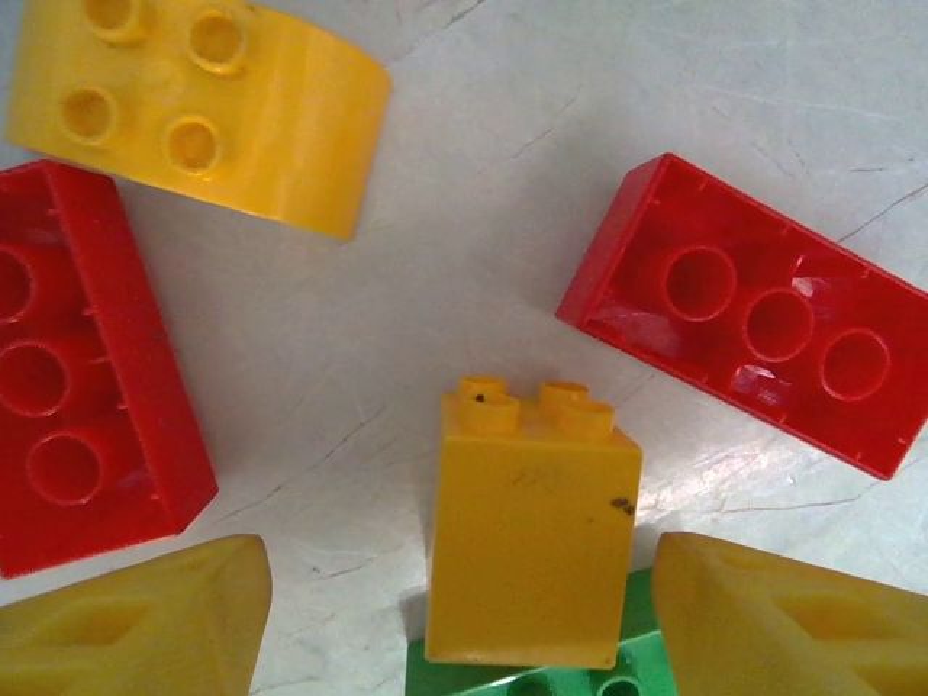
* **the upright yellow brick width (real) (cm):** 3
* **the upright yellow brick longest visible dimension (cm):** 5
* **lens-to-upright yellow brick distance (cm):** 9
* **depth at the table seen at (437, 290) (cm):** 11
